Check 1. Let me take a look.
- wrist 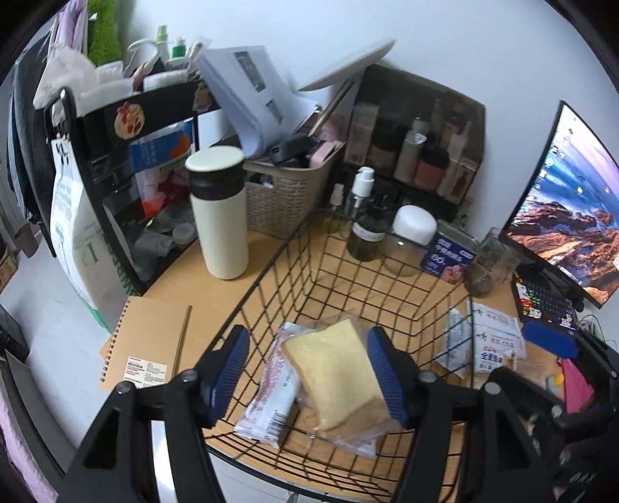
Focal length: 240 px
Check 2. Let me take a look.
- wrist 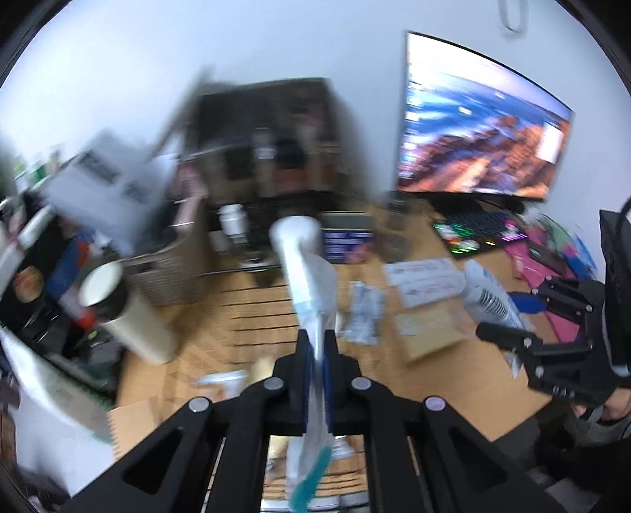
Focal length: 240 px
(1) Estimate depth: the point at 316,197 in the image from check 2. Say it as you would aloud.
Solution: Forty-two centimetres
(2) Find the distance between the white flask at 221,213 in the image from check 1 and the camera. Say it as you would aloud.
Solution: Twenty-five centimetres
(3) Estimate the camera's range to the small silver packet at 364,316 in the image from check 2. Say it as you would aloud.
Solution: Thirty-four centimetres
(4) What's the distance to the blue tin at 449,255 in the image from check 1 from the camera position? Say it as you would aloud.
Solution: Thirty-six centimetres
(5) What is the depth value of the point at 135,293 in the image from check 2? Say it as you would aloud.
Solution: Twenty-six centimetres
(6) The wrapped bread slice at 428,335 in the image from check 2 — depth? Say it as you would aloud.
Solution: Thirty-two centimetres
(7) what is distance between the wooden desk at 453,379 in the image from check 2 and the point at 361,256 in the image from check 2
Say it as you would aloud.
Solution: Twenty-six centimetres
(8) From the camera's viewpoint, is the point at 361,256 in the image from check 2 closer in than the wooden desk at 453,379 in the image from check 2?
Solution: No
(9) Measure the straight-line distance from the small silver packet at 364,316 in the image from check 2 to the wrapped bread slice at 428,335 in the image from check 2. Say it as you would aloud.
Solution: Ten centimetres
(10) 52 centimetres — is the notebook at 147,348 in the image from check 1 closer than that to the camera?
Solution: Yes
